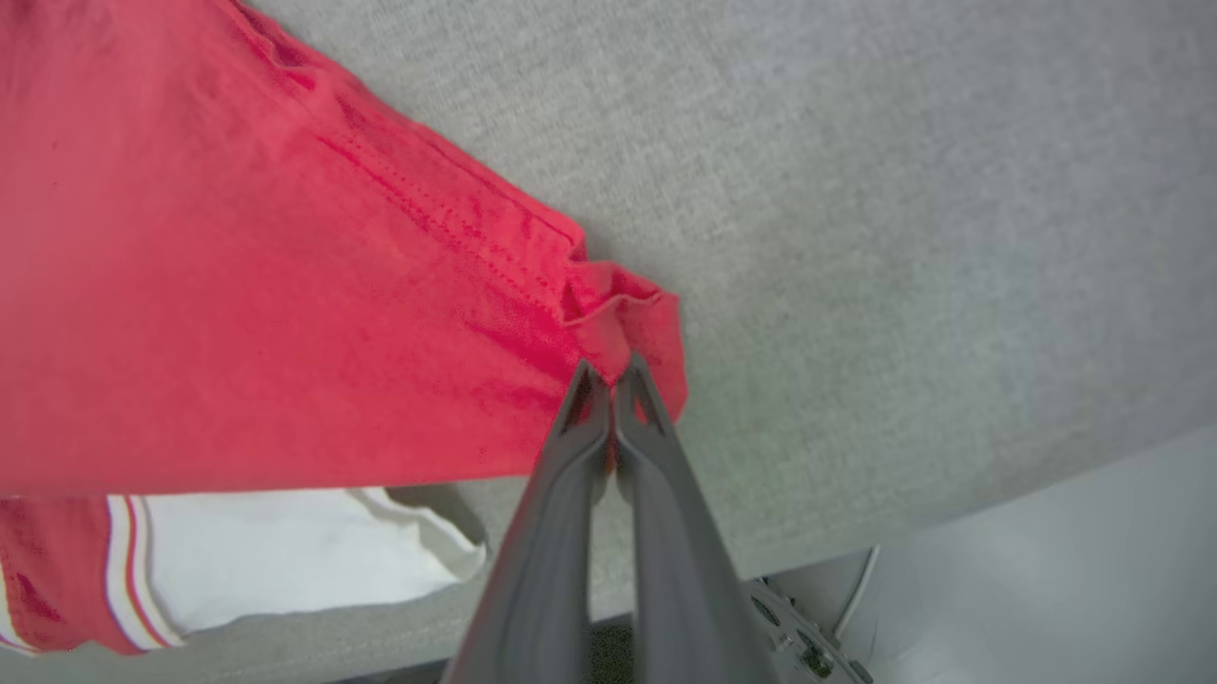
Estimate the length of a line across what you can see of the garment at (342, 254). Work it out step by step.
Real size ≈ 12.6 cm
Opposite edges: (342, 69), (342, 485)
Apparent size = 485 - 69 = 416 px
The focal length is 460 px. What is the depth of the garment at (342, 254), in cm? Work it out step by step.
Distance from the camera = focal length * real size / apparent size = 460 * 12.6 / 416 = 13.9 cm
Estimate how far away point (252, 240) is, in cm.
14.3
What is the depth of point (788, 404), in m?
0.12
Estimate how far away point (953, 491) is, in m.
0.12
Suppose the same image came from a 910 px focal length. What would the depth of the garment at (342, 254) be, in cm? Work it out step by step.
Distance from the camera = focal length * real size / apparent size = 910 * 12.6 / 416 = 27.6 cm
